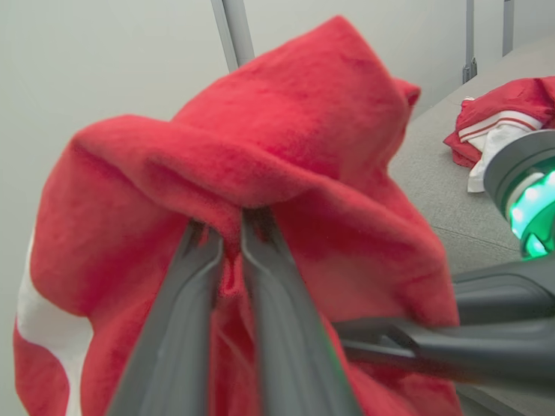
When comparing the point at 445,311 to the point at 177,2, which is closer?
the point at 445,311

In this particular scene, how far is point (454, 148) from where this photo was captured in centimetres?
54.3

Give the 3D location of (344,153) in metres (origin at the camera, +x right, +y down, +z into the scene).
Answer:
(0.017, -0.014, 0.095)

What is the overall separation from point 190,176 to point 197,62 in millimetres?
644

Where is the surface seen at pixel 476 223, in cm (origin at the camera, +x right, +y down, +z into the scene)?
(23.6, 1.7, 46.0)

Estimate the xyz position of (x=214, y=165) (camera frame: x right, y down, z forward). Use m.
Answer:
(-0.015, -0.010, 0.084)

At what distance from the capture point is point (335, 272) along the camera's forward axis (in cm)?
11.1

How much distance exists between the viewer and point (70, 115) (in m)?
0.53

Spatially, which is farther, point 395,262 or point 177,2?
point 177,2

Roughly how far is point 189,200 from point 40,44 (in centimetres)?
54.7

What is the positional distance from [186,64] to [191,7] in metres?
0.10

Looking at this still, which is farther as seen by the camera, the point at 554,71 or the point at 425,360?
the point at 554,71

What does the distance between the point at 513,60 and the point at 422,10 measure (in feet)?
1.25

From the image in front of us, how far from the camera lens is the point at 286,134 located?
88 mm

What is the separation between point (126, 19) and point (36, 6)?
134mm

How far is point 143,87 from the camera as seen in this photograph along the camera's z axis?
595mm

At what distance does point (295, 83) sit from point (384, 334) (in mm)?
76

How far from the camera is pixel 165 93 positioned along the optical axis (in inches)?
24.71

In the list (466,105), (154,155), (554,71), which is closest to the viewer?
(154,155)

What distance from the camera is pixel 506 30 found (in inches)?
53.86

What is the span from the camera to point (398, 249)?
10.4 cm

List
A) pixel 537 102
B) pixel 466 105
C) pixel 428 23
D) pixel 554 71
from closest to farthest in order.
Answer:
pixel 537 102 → pixel 466 105 → pixel 554 71 → pixel 428 23

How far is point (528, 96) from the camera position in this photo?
43.7 centimetres
